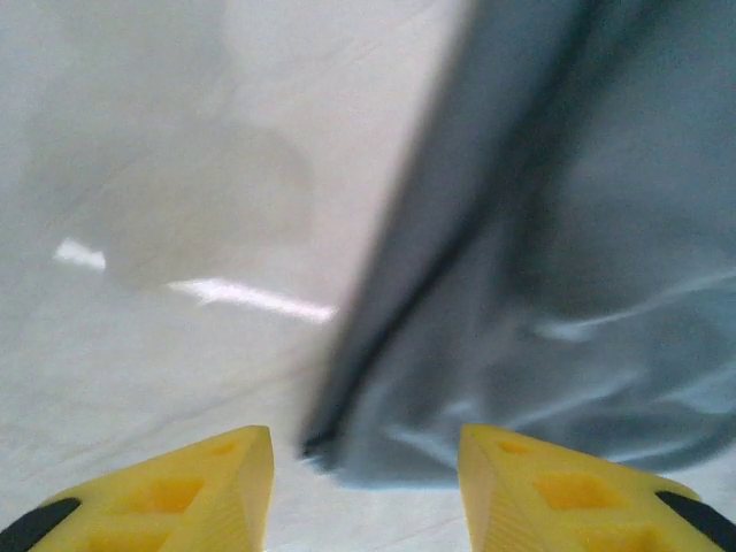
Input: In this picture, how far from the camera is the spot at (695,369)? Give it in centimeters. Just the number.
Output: 20.4
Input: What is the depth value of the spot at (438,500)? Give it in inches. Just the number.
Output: 8.1
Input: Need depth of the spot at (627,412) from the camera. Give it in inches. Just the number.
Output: 8.2
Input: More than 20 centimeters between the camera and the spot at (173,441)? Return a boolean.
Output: False
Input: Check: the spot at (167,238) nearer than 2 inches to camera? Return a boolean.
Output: False
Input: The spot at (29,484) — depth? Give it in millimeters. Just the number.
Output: 124
